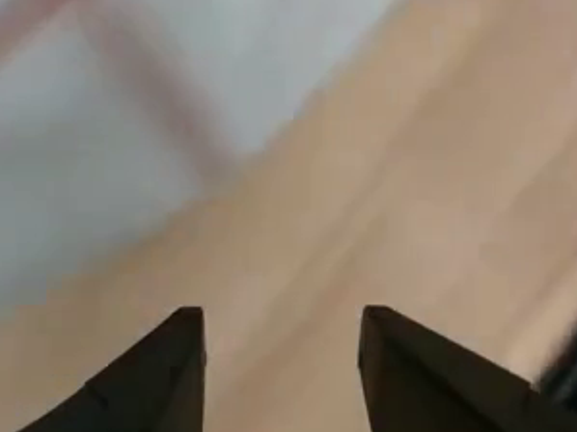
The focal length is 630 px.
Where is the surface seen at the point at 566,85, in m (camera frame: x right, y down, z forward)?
(0.081, -0.039, 0.197)

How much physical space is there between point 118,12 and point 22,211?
44 millimetres

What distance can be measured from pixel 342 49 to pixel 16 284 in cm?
9.2

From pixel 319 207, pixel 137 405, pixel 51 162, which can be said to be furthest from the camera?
pixel 319 207

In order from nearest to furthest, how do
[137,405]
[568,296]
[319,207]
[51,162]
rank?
[137,405], [51,162], [319,207], [568,296]

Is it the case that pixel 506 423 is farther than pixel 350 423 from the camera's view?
No

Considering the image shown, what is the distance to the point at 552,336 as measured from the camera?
22.6 cm

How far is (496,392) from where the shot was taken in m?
0.074

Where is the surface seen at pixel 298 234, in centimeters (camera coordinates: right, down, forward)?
(0.2, 0.5, 15.9)

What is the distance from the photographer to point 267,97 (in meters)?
0.144

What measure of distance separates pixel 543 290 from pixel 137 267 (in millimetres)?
145

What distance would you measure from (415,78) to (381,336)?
0.303 ft

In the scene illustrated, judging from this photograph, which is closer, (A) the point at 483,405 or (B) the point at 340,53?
(A) the point at 483,405

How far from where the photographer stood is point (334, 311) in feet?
0.568

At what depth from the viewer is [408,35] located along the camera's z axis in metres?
0.160

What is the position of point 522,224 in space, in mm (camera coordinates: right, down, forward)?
(71, 3, 205)

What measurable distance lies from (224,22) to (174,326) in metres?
0.071

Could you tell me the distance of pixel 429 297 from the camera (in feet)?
0.630

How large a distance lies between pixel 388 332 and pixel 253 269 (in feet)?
0.220

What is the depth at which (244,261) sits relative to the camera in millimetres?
153

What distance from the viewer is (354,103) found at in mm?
157

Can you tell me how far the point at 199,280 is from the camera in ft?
0.484

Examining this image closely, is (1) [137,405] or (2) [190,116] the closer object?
(1) [137,405]
